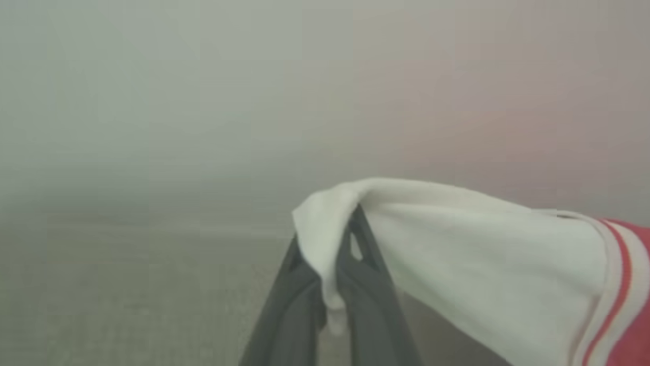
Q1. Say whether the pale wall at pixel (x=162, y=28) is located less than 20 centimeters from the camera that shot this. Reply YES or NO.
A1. NO

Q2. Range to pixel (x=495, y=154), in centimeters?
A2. 41.0 centimeters

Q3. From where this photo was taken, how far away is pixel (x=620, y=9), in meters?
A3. 0.311 meters

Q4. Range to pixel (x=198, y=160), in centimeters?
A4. 45.5 centimeters

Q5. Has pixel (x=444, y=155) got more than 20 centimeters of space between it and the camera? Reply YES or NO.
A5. YES

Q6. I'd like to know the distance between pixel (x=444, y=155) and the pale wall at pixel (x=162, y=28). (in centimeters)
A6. 30.5 centimeters

